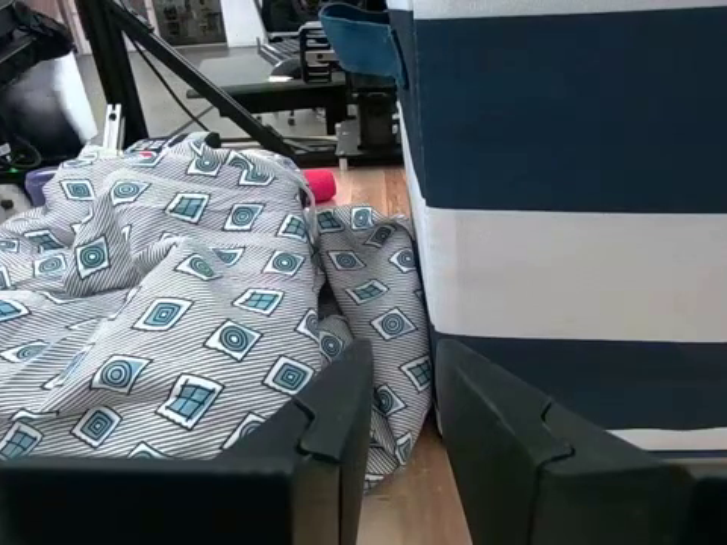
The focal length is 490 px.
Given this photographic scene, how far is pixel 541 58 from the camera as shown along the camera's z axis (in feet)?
0.49

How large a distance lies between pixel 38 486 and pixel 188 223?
0.24 meters

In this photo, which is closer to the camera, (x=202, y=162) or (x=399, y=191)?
(x=202, y=162)

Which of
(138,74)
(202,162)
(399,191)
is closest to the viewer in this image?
(202,162)

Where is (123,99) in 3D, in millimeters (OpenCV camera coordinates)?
(-344, -248, 696)

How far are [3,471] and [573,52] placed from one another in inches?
6.44

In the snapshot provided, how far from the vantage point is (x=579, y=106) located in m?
0.15

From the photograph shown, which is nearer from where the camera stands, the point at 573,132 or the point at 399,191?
the point at 573,132

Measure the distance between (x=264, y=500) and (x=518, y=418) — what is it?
0.04 metres

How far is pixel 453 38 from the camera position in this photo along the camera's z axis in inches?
5.80

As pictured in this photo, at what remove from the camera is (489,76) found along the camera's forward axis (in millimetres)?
153

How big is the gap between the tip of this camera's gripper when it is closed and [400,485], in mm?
177

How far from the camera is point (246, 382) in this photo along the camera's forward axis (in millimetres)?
195

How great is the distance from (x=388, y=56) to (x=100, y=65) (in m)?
0.45

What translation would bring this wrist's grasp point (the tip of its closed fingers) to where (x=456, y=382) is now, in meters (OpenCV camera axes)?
(0.008, 0.001, -0.021)

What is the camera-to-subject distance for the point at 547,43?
14.6 centimetres

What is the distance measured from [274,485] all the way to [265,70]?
1.25 metres

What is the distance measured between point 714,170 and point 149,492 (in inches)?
7.38

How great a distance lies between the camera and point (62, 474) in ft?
0.11

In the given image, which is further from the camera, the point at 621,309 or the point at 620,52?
the point at 621,309

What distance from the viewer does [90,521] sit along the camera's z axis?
0.114 ft

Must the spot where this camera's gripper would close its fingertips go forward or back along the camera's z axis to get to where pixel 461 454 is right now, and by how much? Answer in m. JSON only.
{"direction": "back", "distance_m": 0.022}

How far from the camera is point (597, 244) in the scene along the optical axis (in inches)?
7.06

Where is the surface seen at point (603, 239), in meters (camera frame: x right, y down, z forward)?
(0.087, -0.012, 0.178)

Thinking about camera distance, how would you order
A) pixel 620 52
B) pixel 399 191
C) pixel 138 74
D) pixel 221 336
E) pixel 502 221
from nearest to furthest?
pixel 620 52
pixel 502 221
pixel 221 336
pixel 399 191
pixel 138 74

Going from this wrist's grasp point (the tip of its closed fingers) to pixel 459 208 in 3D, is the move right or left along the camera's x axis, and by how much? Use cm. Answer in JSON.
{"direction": "right", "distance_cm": 2.6}

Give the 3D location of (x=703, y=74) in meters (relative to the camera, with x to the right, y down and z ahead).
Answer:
(0.101, -0.059, 0.146)
